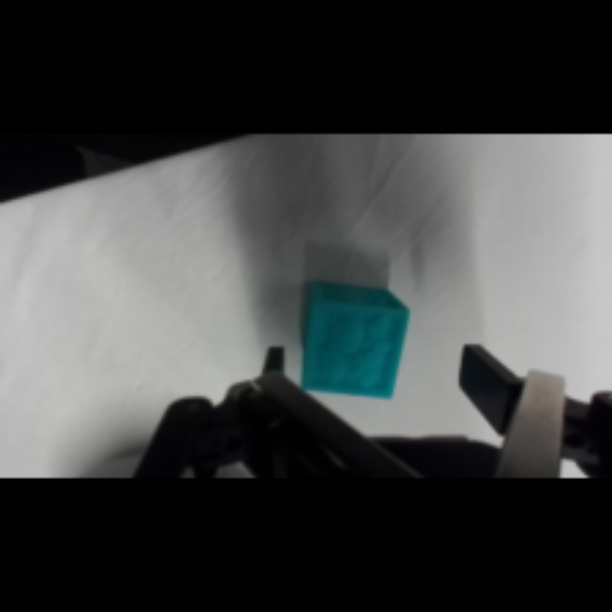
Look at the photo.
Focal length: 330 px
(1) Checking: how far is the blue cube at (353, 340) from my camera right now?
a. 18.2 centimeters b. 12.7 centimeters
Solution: a.
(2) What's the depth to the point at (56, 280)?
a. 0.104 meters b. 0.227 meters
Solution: b.
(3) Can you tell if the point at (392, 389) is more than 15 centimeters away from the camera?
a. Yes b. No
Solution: a.
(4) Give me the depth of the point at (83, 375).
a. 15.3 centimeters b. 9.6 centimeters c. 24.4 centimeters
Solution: c.
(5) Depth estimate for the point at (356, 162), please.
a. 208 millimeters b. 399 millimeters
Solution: a.
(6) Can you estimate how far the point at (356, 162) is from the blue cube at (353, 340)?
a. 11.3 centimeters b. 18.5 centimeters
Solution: a.
